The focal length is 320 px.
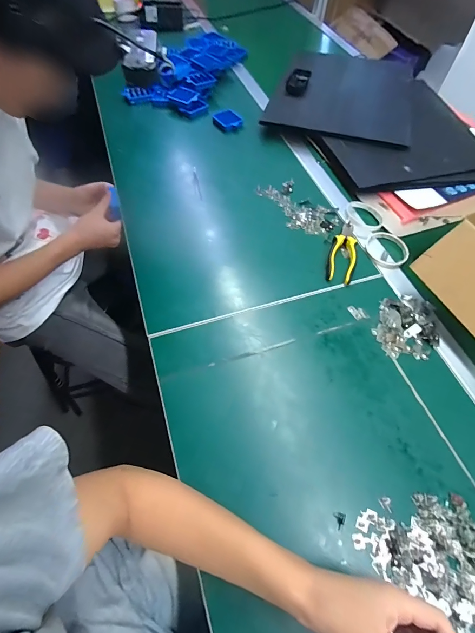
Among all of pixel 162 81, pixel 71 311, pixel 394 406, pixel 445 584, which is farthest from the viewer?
pixel 162 81

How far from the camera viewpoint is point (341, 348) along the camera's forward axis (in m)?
0.523

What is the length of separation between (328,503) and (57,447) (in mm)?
334

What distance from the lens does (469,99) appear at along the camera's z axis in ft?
3.711

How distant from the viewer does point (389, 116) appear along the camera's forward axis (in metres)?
0.808

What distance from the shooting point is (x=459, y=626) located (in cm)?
34.7

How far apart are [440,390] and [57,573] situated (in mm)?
522

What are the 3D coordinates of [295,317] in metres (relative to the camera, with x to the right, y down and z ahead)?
(0.101, 0.001, 0.560)

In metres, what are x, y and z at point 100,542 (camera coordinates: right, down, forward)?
(-0.130, 0.216, 0.305)

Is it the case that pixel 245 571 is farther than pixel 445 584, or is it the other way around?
pixel 445 584

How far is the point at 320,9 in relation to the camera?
1292 mm

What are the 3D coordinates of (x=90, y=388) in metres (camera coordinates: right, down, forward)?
(-0.545, 0.266, 1.185)

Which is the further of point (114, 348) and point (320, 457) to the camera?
point (114, 348)

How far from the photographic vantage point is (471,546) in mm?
384

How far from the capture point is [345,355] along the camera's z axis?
515mm

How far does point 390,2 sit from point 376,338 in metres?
2.315

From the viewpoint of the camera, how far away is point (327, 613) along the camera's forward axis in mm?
278

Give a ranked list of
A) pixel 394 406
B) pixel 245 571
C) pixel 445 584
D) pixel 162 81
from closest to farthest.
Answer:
pixel 245 571 → pixel 445 584 → pixel 394 406 → pixel 162 81

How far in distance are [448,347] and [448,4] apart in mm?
2093

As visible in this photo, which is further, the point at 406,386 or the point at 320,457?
the point at 406,386

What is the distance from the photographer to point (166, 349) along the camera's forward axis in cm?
51.7

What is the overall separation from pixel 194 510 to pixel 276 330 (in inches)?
11.62

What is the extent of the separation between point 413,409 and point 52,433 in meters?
0.466
